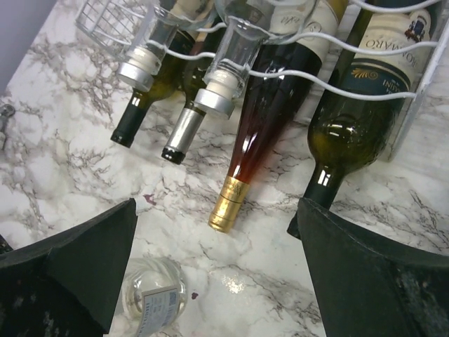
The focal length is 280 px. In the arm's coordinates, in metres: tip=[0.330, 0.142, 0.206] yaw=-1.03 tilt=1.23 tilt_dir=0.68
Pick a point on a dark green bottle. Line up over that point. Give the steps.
Dark green bottle: pixel (349, 129)
Spot straight below the gripper: (282, 237)
Error right in the picture ~ 0.083 m
Error up in the picture ~ 0.086 m
Picture right, in the arm's axes = (cos(yaw), sin(yaw)) = (cos(-1.03), sin(-1.03)) = (0.515, -0.857)
Picture up, in the arm's axes = (-sin(yaw), cos(yaw)) = (0.857, 0.515)
Move = error right * picture right + error up * picture up = 0.083 * (0.515, -0.857) + 0.086 * (0.857, 0.515) = (0.116, -0.027) m
New position = tip + move = (0.330, 0.142) + (0.116, -0.027) = (0.446, 0.115) m
Distance to move = sqrt(0.116**2 + (-0.027)**2) = 0.119 m
Already lined up (within 0.02 m)? 0.119 >= 0.02, so no
